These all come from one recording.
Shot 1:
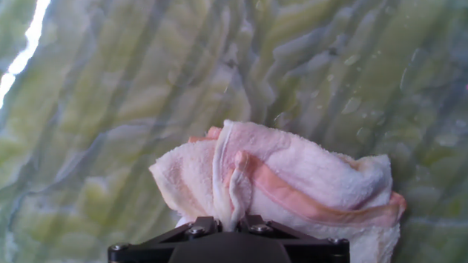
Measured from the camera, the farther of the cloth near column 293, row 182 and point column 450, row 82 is point column 450, row 82.
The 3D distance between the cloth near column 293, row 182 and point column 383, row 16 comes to 155 mm.
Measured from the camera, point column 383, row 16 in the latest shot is 261 mm away.
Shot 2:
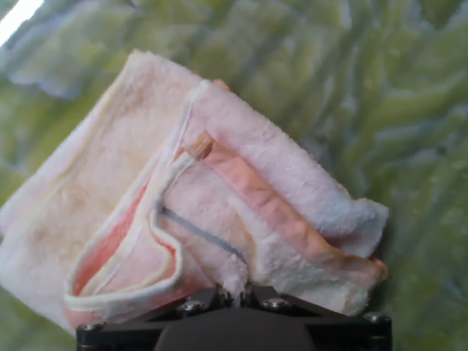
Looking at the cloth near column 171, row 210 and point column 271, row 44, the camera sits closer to the cloth near column 171, row 210.
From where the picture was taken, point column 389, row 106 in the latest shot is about 299 mm away.
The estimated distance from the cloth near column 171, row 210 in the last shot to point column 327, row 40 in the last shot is 171 mm.
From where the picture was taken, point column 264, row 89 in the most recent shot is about 297 mm away.
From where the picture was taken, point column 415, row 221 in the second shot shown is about 298 mm away.
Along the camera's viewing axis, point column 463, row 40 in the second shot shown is 300 mm out.
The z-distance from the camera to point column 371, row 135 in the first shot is 276 mm.
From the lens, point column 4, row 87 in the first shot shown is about 277 mm away.
